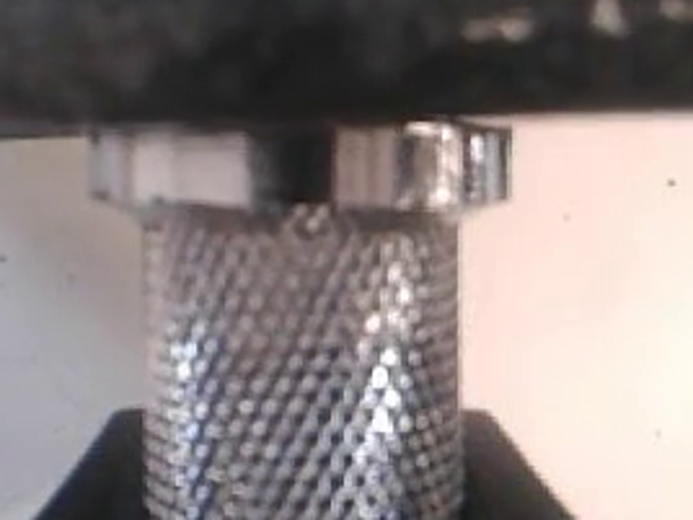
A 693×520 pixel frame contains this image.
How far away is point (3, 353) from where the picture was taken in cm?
14.1

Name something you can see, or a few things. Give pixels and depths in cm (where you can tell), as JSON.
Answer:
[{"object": "silver collar", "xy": [296, 164]}, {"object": "dumbbell bar", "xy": [303, 454], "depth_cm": 8.5}]

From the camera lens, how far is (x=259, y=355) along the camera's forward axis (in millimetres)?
84

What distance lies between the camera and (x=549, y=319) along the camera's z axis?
0.564ft

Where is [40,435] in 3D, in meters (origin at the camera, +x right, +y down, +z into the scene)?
(-0.034, 0.020, 0.144)

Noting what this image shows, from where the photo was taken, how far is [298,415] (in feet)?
0.277

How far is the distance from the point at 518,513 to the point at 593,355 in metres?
0.087

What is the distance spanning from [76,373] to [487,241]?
0.056 meters

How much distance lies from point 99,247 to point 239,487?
0.065 metres

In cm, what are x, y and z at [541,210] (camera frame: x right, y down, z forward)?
(2.6, -0.7, 17.1)

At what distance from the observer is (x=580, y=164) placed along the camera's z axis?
6.82 inches

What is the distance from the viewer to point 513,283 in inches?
6.66

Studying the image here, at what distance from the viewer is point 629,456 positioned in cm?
17.8

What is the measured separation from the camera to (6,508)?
0.143 meters
